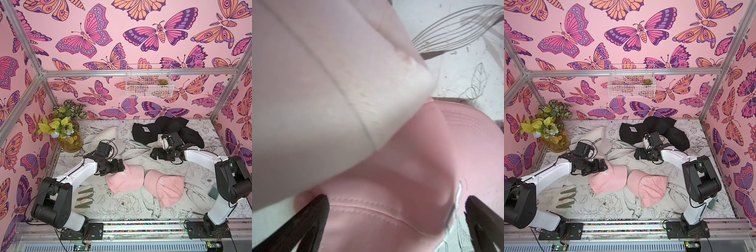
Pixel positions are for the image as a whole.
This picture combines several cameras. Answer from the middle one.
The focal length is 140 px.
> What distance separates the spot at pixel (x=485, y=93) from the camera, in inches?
7.0 inches.
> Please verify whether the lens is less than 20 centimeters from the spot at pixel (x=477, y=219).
Yes.
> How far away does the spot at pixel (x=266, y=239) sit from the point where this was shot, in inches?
2.7 inches.
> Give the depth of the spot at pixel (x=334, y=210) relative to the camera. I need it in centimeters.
11.3 centimeters.
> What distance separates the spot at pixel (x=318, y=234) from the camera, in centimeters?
8.9 centimeters.
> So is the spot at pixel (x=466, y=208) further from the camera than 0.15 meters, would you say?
No.
